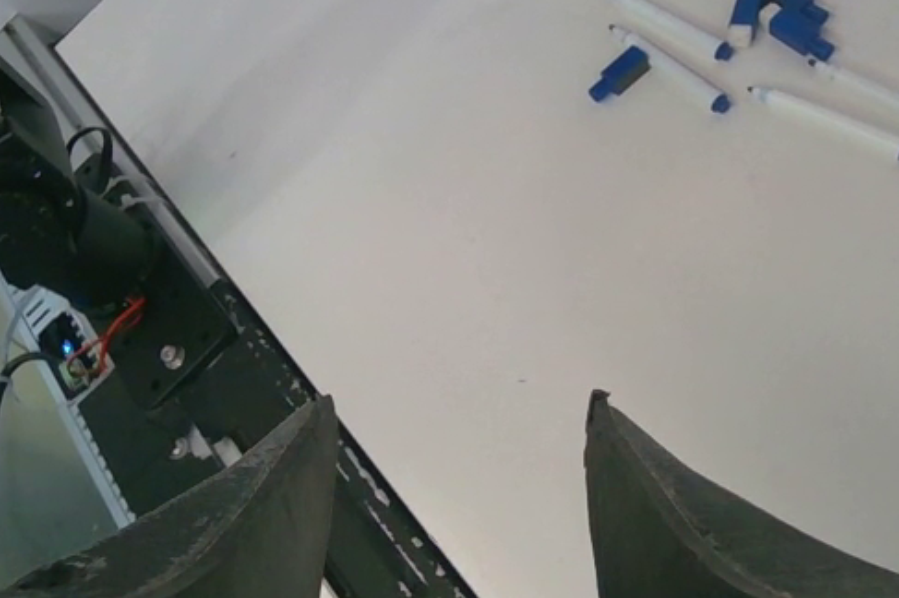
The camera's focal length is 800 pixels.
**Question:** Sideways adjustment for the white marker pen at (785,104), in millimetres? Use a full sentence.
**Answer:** Taken left-right from the claw, the white marker pen at (785,104) is located 157 millimetres to the right.

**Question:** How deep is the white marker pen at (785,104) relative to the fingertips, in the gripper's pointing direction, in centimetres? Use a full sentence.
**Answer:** Along the gripper's pointing direction, the white marker pen at (785,104) lies ahead of the fingertips by 25 centimetres.

